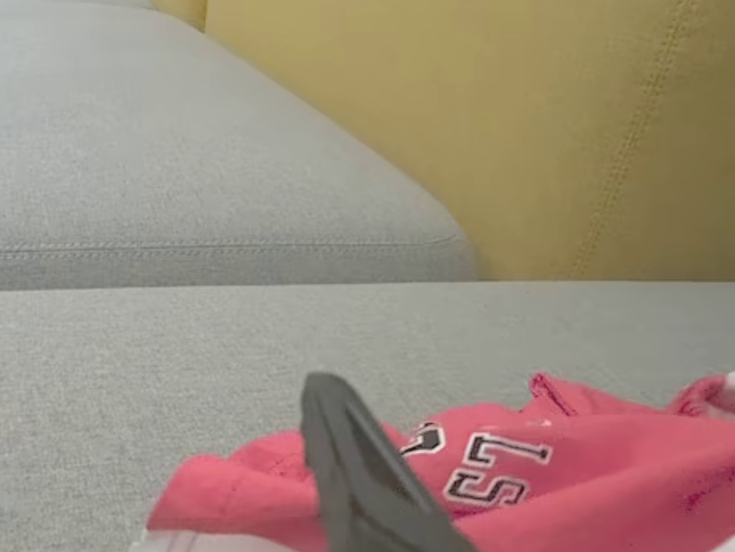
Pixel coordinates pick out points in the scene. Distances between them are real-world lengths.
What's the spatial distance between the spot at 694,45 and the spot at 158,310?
about 0.464 m
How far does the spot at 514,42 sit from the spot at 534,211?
about 0.155 m
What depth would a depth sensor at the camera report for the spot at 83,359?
about 0.345 m
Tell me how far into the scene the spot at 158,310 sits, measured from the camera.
about 0.412 m
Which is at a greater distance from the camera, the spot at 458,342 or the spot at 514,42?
the spot at 514,42
